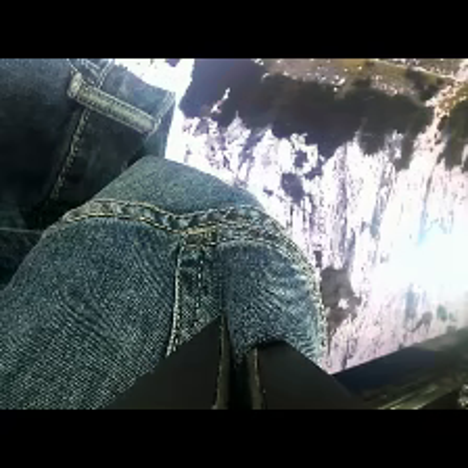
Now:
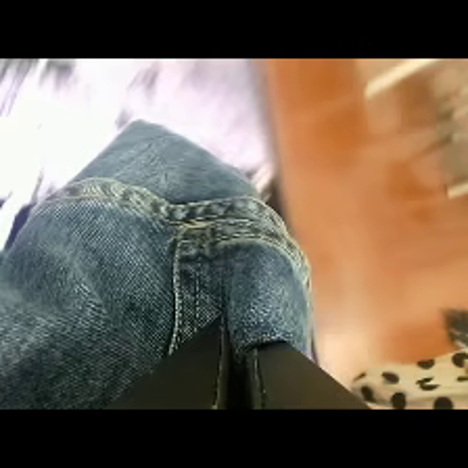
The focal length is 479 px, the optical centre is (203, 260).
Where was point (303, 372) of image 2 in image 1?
on the gripper
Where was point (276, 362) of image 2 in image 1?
on the gripper
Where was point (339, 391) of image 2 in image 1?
on the gripper
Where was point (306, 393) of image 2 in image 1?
on the gripper
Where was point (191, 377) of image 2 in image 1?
on the gripper
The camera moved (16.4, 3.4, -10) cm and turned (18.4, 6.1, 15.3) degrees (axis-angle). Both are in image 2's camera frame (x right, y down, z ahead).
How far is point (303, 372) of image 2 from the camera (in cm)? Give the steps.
In image 1: it moves with the camera, so can't triangulate
Estimated depth ≈ 11.8 cm
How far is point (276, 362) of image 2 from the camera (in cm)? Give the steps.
In image 1: it moves with the camera, so can't triangulate
Estimated depth ≈ 12.7 cm
